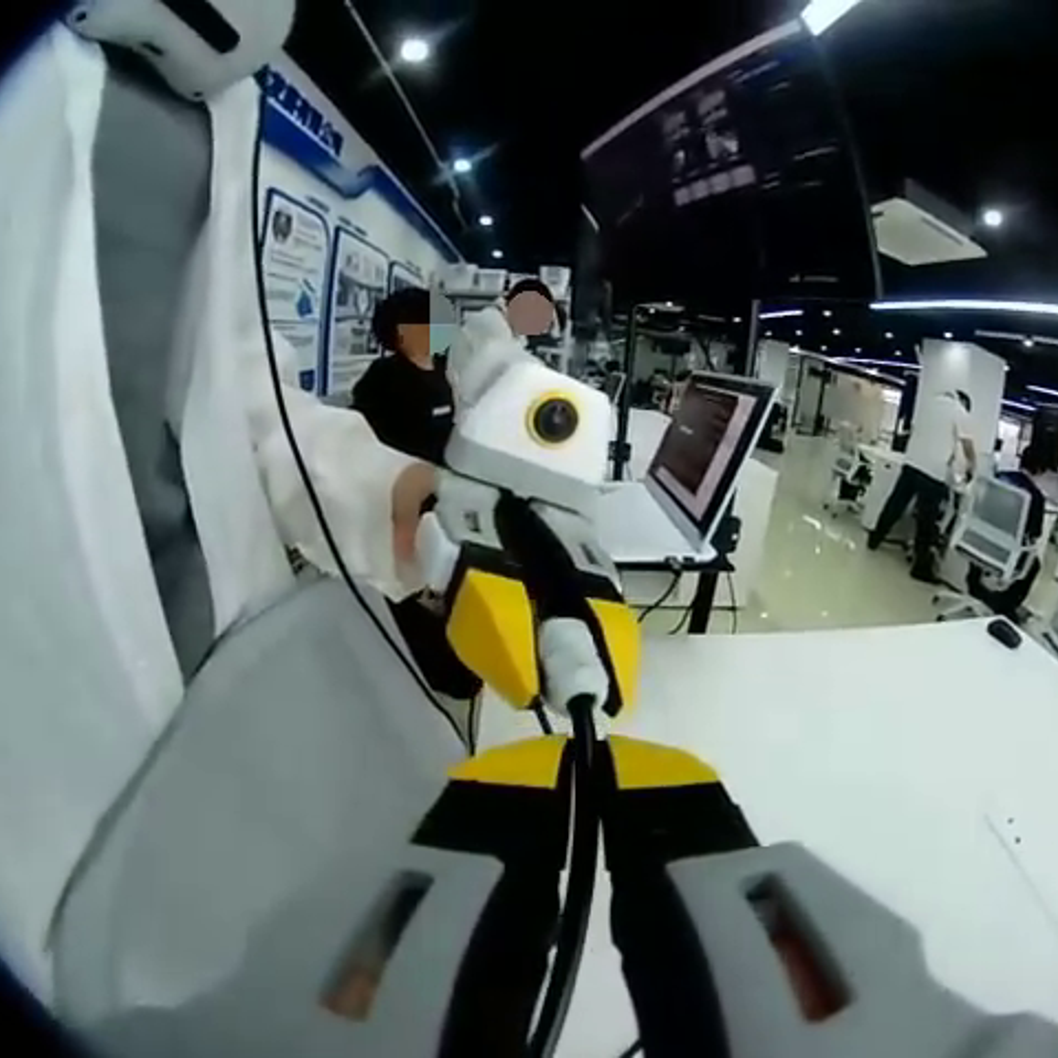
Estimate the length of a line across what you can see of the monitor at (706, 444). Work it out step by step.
Physical span ≈ 23.4 cm
Opposite edges: (674, 515), (738, 377)
Apparent span = √((738 − 674)² + (515 − 377)²) = 152 px
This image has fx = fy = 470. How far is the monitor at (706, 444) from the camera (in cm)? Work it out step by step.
Depth = focal length × physical span / apparent span = 470 × 23.4 / 152 = 72.4 cm
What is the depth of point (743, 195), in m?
0.45
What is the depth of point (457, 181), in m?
2.98
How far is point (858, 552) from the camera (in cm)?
332.3
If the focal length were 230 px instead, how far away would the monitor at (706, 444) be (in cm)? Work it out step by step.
Depth = focal length × physical span / apparent span = 230 × 23.4 / 152 = 35.4 cm
